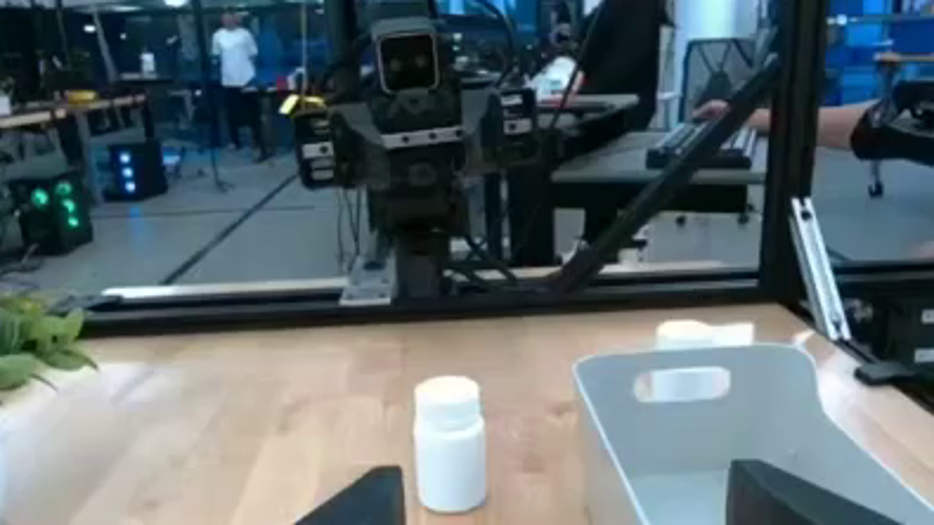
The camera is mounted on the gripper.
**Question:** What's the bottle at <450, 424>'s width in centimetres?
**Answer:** Around 3.8 centimetres

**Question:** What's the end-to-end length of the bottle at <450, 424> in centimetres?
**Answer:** Around 7.8 centimetres

